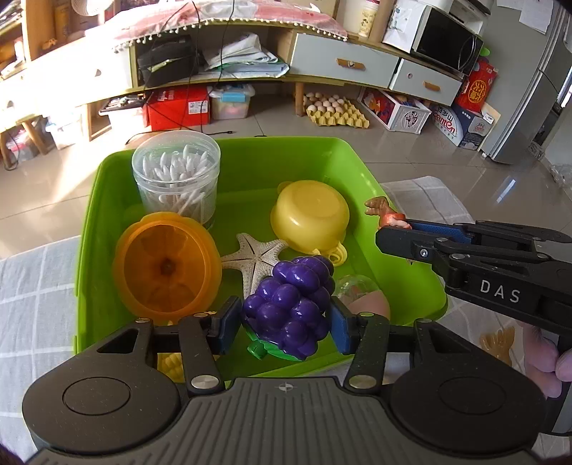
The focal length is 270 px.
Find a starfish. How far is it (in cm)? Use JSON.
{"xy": [254, 258], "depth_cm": 21.5}
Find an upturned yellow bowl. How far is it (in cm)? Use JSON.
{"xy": [311, 214], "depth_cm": 23.4}
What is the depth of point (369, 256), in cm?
25.5
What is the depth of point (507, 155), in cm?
126.0
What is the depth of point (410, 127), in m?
1.17
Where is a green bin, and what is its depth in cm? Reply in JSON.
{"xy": [250, 161], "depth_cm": 25.3}
